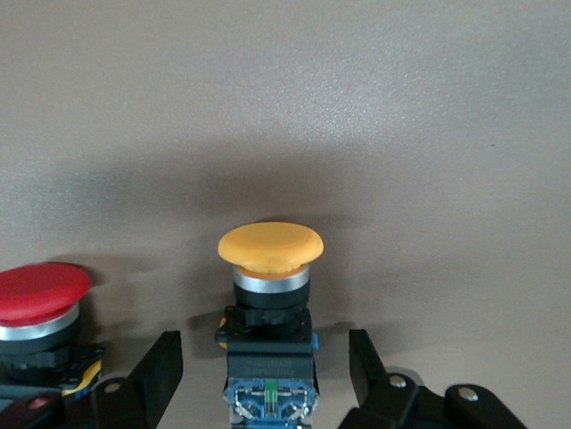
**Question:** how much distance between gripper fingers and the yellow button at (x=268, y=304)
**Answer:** 44 mm

